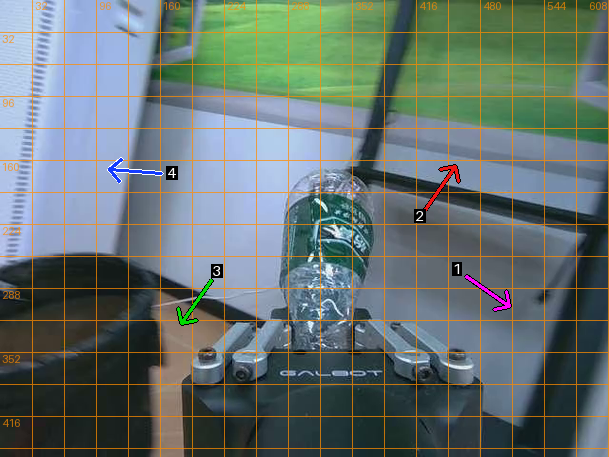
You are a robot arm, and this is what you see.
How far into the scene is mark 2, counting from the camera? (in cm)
The depth is 97 centimetres.
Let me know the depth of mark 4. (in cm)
Approximately 106 centimetres.
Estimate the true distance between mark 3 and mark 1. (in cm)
Roughly 95 centimetres in a straight line.
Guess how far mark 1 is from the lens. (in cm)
It's about 93 centimetres away.
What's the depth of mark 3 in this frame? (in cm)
119 centimetres, roughly.
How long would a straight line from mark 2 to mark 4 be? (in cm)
Around 95 centimetres, point to point.
